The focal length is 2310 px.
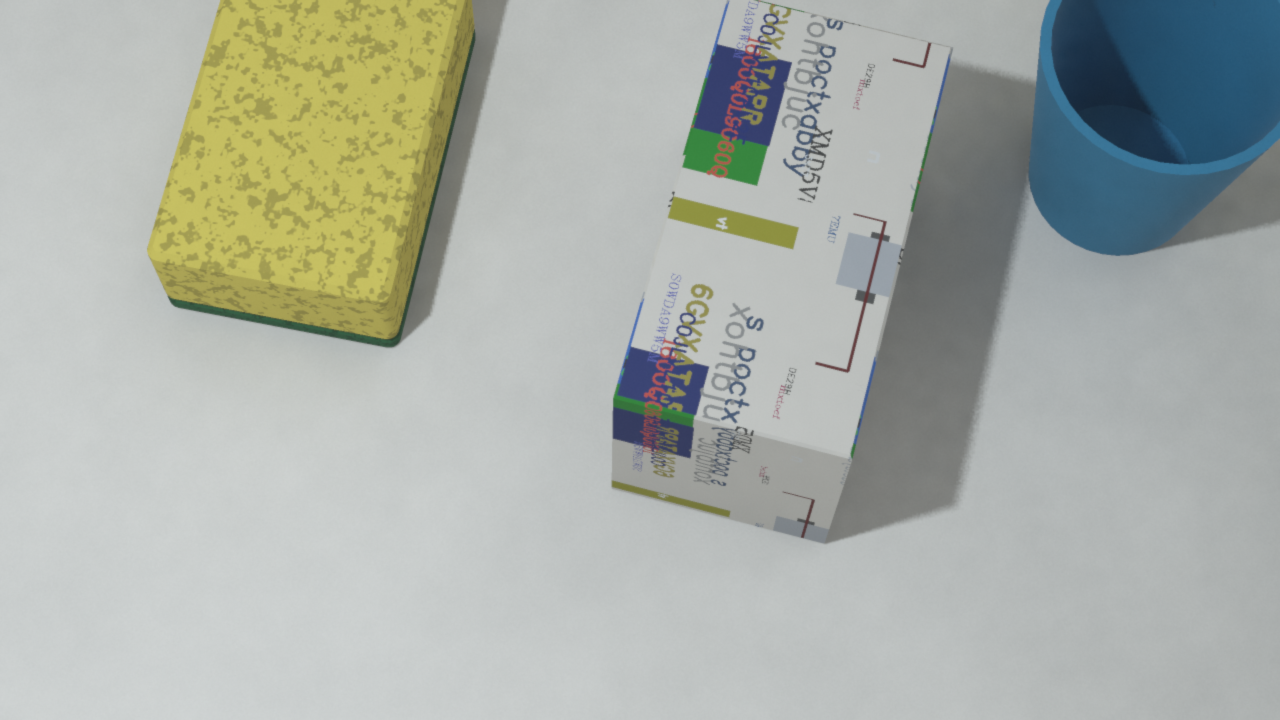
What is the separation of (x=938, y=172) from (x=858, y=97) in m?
0.086

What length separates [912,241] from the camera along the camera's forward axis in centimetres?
68.2

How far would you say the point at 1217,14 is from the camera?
2.112 ft

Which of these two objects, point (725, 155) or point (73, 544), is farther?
point (73, 544)

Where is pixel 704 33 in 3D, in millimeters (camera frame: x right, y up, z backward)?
(20, 99, -705)

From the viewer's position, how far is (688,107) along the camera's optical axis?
696 mm

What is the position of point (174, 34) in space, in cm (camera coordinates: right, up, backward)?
(-14.1, 9.9, -70.1)

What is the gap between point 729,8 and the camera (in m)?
0.619

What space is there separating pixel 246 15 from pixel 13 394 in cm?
12.7

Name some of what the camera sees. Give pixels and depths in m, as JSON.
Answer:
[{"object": "box", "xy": [776, 268], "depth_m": 0.593}]

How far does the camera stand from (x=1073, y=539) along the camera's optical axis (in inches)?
25.62

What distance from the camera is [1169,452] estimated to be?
2.166 ft

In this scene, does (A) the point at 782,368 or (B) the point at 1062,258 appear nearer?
(A) the point at 782,368

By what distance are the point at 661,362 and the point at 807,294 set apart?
0.137 feet

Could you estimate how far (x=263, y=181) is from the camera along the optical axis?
2.110 ft

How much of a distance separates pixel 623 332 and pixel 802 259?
0.091m

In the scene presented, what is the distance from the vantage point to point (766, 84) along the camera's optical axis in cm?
61.1

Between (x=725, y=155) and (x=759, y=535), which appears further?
(x=759, y=535)
